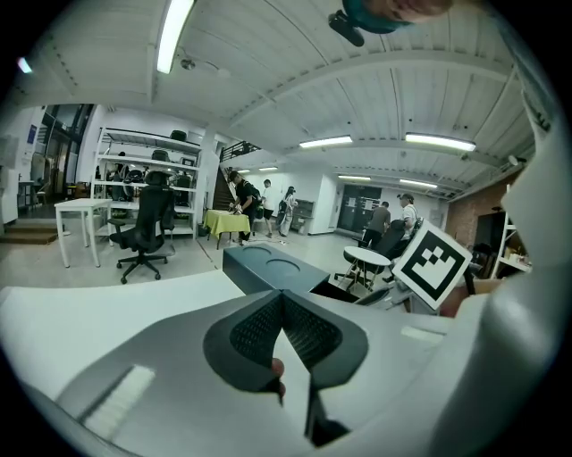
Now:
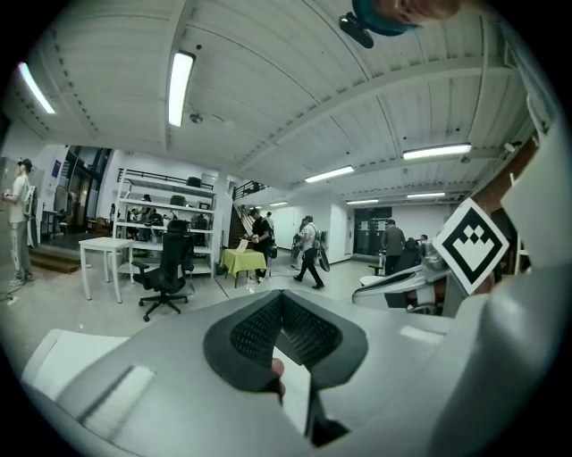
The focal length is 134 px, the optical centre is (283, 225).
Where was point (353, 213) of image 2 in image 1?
[342, 189]
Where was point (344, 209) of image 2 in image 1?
[335, 182]
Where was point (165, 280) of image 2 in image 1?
[142, 238]
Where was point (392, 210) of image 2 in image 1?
[382, 192]
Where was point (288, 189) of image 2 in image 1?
[280, 154]
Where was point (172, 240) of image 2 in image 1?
[150, 194]
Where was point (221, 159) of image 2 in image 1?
[210, 113]
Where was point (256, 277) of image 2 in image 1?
[240, 240]
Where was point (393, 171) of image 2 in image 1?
[391, 152]
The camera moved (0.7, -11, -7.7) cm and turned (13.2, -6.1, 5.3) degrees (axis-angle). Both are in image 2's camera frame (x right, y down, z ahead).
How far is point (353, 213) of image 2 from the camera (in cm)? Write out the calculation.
Match in image 1: (342, 189)
Lens distortion: small
Without the rotation = (342, 189) rotated by (-13.2, 6.1, -5.3) degrees = (355, 214)
Parallax in x = 355 − 353 = 2 px, too small to triangulate
Depth by eye ≈ 587.0 cm
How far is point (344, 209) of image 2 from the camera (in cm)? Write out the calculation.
Match in image 1: (335, 182)
Lens distortion: small
Without the rotation = (335, 182) rotated by (-13.2, 6.1, -5.3) degrees = (346, 208)
Parallax in x = 346 − 344 = 2 px, too small to triangulate
Depth by eye ≈ 529.7 cm
